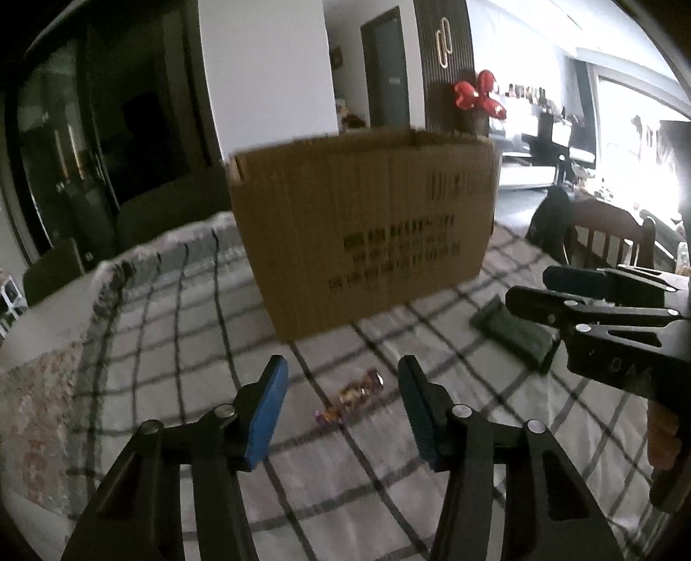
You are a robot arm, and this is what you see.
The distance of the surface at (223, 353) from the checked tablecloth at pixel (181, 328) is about 7.8 centimeters.
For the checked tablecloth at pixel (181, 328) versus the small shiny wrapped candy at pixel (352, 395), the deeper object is the checked tablecloth.
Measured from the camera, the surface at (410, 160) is 16.1 centimeters away.
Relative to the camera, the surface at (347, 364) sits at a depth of 21.2 centimeters.
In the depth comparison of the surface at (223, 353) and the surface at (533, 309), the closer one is the surface at (533, 309).
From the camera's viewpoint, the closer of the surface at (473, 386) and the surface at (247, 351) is the surface at (473, 386).
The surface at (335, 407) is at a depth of 17.1 centimeters.
